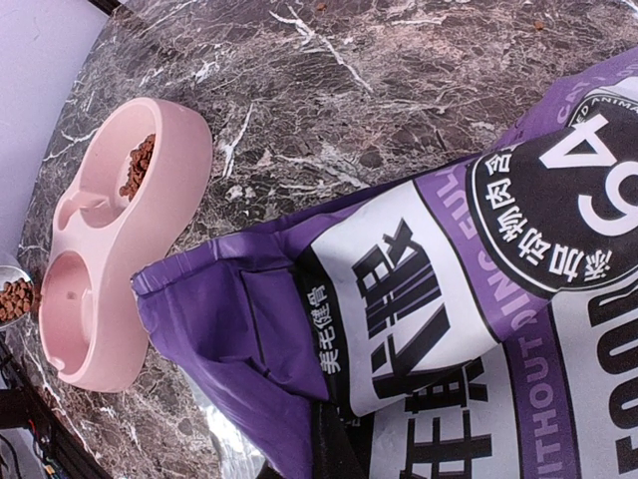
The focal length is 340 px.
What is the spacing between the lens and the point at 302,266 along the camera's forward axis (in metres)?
0.120

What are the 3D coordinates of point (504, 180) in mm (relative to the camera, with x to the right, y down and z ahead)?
(53, -16, 82)

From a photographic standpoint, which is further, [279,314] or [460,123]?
[460,123]

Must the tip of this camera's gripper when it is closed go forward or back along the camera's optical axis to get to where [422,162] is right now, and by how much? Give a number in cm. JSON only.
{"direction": "forward", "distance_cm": 11.7}

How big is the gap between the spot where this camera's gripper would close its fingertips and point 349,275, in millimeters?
45

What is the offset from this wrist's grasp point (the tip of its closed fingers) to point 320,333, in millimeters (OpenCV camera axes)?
(3, -22, 13)

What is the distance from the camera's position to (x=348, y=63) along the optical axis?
249mm

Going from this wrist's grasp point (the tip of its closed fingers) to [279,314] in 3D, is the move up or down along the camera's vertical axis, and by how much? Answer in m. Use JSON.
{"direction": "up", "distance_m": 0.029}

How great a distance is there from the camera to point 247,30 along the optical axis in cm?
30.9

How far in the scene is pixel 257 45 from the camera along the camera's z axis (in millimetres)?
297

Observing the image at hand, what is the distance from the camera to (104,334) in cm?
24.3

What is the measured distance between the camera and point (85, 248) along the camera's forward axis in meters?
0.264

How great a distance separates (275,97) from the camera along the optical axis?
27.2 centimetres

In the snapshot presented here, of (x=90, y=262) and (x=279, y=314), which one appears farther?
(x=90, y=262)

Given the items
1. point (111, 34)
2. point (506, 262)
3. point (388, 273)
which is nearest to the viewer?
point (506, 262)

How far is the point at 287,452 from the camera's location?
63 millimetres

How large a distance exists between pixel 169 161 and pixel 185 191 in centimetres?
2.9

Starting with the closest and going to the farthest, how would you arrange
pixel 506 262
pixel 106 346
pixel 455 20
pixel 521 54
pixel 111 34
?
pixel 506 262 < pixel 521 54 < pixel 455 20 < pixel 106 346 < pixel 111 34

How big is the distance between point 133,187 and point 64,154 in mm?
262

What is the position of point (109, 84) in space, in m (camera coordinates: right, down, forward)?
(-0.303, -0.235, 0.418)

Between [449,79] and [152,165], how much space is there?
9.15 inches

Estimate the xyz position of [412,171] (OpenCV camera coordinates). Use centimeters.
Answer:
(6.6, -4.5, 21.2)

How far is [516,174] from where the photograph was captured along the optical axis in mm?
80

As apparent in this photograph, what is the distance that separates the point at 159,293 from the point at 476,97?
0.224 m

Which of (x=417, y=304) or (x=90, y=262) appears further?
(x=90, y=262)

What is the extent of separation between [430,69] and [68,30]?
708 mm

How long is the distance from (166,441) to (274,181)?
244 millimetres
